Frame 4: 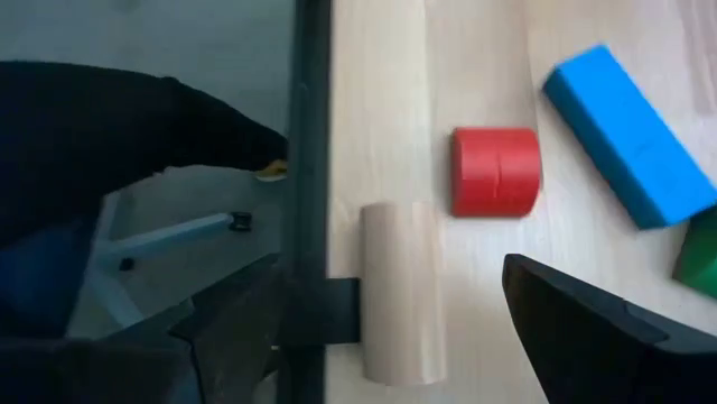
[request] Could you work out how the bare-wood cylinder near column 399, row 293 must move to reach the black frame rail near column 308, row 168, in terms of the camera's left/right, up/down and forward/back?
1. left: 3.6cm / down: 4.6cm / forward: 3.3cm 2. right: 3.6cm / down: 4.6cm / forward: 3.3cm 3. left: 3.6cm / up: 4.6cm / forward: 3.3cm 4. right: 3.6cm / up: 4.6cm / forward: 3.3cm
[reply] 3
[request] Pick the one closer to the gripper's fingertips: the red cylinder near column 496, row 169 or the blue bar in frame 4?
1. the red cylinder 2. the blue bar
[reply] 1
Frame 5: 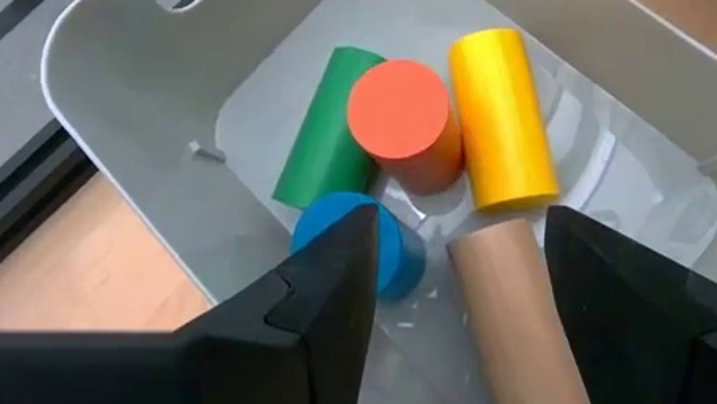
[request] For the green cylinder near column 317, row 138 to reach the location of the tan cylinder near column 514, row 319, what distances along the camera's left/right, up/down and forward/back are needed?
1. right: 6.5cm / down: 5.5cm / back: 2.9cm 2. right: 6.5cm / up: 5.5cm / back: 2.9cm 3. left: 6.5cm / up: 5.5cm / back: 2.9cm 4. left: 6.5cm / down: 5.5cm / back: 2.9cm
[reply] 1
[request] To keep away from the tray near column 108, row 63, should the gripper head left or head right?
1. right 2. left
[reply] 1
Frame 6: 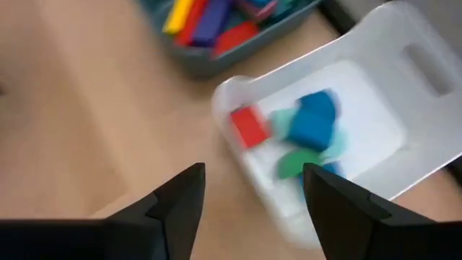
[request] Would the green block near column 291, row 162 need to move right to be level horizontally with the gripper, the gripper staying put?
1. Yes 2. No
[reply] 2
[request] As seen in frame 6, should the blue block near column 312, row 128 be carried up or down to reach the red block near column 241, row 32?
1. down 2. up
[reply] 2
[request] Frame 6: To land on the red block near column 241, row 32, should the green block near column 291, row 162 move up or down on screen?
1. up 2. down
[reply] 1
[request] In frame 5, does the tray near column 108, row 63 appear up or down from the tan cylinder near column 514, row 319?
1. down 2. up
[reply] 2
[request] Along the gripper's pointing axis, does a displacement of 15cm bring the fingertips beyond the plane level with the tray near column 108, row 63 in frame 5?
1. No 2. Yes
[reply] 2
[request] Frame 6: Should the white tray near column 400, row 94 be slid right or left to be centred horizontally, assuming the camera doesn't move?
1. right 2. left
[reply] 2
